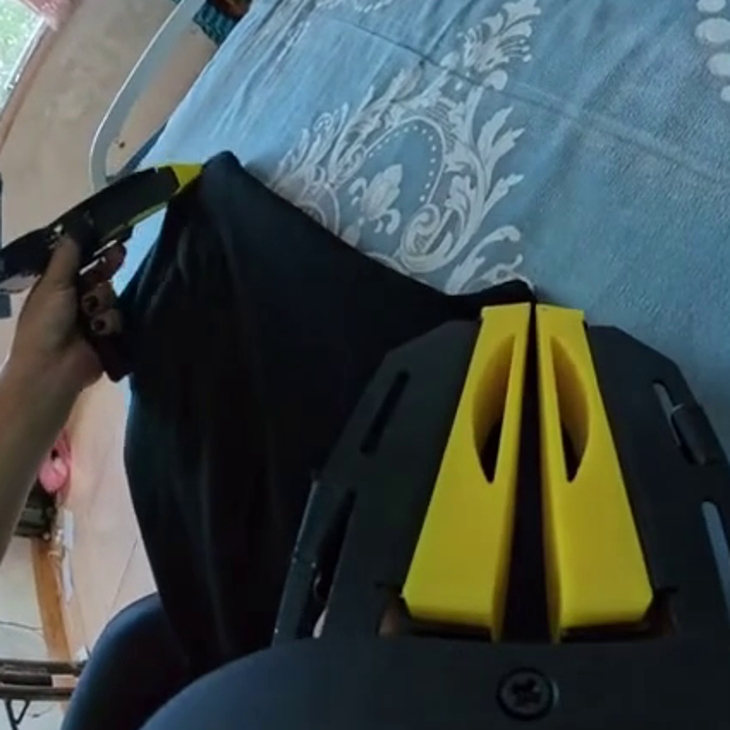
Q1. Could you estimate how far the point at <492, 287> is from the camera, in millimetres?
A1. Around 222 mm

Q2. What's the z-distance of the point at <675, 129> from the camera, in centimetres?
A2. Around 16.8 cm

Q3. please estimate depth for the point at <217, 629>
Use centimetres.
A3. Around 31.3 cm

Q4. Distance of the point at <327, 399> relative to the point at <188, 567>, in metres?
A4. Around 0.183 m

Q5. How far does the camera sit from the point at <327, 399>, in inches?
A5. Around 10.7 in

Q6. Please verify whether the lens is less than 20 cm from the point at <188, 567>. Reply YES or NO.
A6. NO

